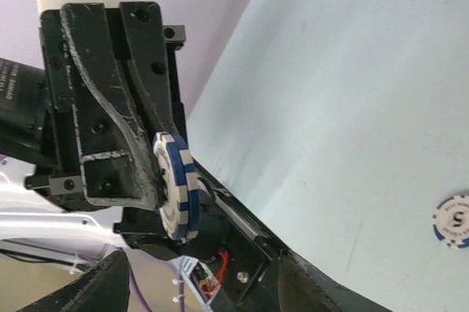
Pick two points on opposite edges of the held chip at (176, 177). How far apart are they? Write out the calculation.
Real size ≈ 4.0 cm
Edge pixels: (172, 131), (183, 241)
Apparent size = √((183 - 172)² + (241 - 131)²) = 111 px
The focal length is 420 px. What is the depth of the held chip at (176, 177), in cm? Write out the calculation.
Depth = focal length · real size / apparent size = 420 · 4.0 / 111 = 15.1 cm
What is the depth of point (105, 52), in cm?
20.1
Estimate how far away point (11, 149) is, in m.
0.302
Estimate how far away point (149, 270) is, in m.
0.699
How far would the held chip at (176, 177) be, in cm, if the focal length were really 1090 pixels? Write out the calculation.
Depth = focal length · real size / apparent size = 1090 · 4.0 / 111 = 39.3 cm
